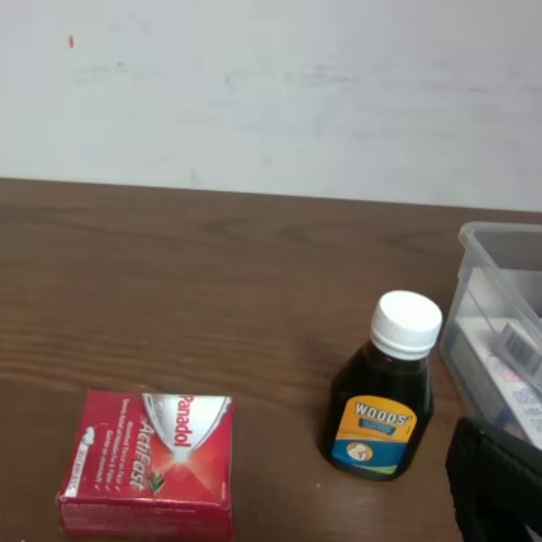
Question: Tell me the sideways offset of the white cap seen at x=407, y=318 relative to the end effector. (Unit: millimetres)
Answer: 95 mm right

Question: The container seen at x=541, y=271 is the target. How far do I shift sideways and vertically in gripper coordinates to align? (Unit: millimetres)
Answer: 241 mm right; 80 mm down

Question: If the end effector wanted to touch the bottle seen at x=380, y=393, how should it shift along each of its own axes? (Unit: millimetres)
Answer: 88 mm right; 90 mm down; 123 mm forward

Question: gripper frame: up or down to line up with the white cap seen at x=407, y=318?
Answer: down

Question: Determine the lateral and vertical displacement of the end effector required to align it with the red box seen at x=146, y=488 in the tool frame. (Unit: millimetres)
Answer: 28 mm left; 127 mm down

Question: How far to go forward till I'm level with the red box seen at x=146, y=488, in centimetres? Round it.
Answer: ~10 cm

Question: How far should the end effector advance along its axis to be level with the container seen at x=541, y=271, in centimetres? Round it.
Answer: ~24 cm

